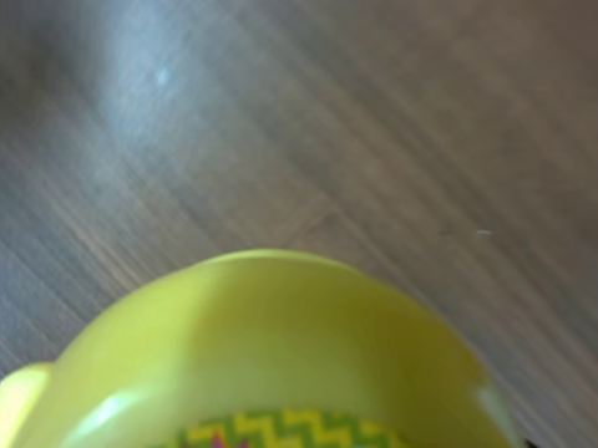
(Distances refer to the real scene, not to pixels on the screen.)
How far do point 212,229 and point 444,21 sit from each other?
15.6cm

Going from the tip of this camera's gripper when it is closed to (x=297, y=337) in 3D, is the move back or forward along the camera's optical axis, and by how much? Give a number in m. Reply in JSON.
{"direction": "back", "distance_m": 0.039}

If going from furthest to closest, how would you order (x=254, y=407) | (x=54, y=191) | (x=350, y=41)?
(x=350, y=41) → (x=54, y=191) → (x=254, y=407)

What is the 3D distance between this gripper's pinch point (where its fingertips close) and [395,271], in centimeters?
11.5

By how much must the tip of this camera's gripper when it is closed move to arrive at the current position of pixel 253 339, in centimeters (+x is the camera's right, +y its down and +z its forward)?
(0.0, -1.8, -4.0)

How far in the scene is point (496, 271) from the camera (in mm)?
204

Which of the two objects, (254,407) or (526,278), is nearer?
(254,407)

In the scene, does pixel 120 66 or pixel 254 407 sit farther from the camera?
pixel 120 66

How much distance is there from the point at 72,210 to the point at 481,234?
0.638 feet

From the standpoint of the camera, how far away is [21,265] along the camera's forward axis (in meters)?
0.173

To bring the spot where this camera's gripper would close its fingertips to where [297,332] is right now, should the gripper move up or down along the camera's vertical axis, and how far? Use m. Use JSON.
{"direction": "up", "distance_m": 0.019}

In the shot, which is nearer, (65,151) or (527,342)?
(65,151)

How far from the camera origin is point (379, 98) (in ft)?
0.656

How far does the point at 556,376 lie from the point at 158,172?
0.717 ft

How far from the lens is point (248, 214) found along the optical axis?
0.618 ft

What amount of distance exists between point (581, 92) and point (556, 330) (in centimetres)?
12.3

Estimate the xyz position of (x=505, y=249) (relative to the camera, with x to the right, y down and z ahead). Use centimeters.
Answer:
(10.2, 1.3, 20.6)

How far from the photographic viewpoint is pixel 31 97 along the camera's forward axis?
0.177 metres

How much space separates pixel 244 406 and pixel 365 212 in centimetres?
15.4

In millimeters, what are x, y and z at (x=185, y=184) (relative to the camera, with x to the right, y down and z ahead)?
(-53, -18, 185)

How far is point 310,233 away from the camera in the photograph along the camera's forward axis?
192 millimetres

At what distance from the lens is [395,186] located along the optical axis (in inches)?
7.84

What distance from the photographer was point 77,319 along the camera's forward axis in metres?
0.175

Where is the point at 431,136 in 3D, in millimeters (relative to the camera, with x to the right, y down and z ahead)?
(65, -43, 203)

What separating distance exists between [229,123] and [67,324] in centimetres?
11.7

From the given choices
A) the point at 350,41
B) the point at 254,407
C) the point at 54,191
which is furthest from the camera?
the point at 350,41

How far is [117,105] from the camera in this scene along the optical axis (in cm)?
18.2
